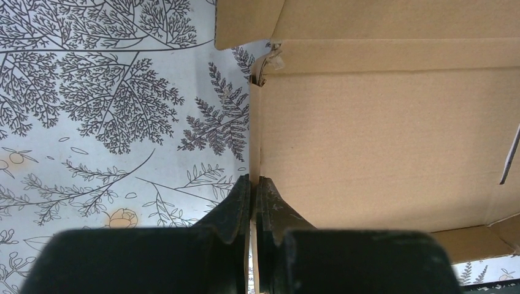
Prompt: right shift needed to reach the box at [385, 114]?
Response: Yes

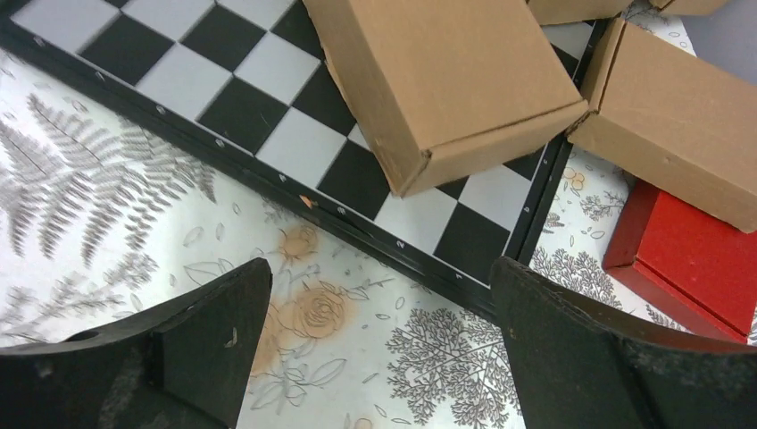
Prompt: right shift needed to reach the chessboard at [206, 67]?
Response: No

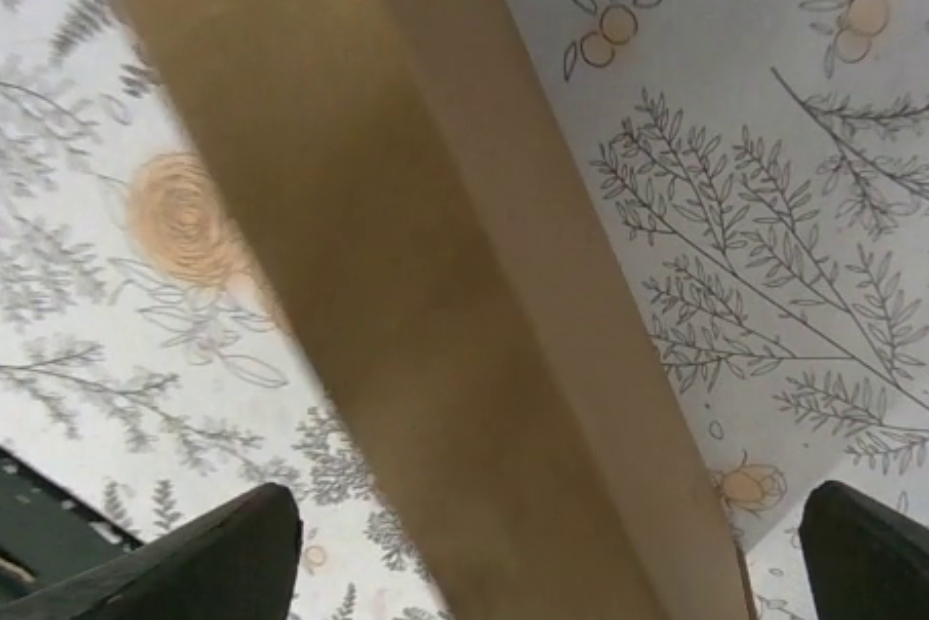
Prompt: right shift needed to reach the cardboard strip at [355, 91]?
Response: No

